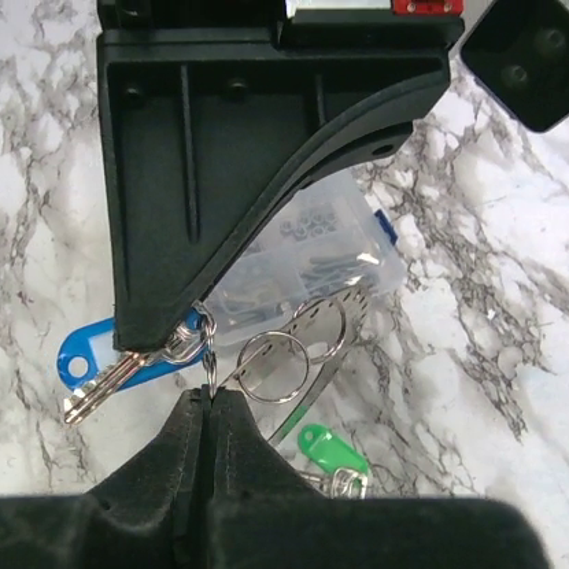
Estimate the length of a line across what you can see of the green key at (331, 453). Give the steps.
Actual size ≈ 2.2 cm
Edge pixels: (321, 467), (343, 440)
Apparent size = sqrt((343 - 321)^2 + (467 - 440)^2) = 35 px
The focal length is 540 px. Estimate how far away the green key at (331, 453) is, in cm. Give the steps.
Depth = focal length * actual size / apparent size = 540 * 2.2 / 35 = 33.9 cm
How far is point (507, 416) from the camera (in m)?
0.354
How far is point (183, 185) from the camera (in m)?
0.156
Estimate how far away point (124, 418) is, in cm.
34.9
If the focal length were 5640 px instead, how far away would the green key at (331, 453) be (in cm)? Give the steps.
Depth = focal length * actual size / apparent size = 5640 * 2.2 / 35 = 354.5 cm
